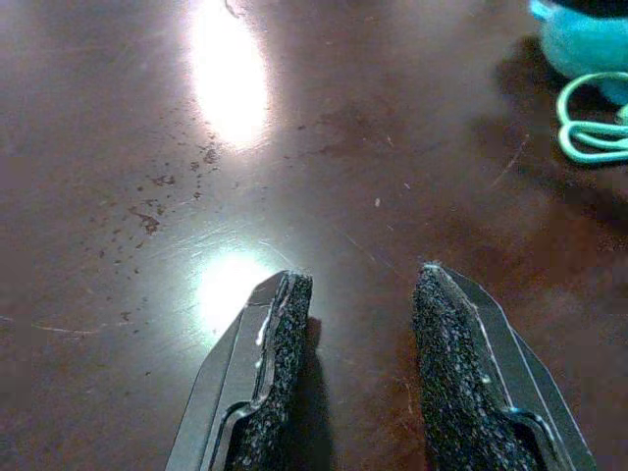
Which is at a greater distance from the camera, the spot at pixel [494, 233] or the spot at pixel [343, 392]?

Looks like the spot at pixel [494, 233].

So how far is the spot at pixel [299, 358] from the spot at pixel [48, 179]?

About 121 mm apart.

From where this photo was taken, how far away is the spot at pixel [512, 128]?

About 179 mm.

Report the depth value at the spot at pixel [177, 166].

The spot at pixel [177, 166] sits about 157 mm away.

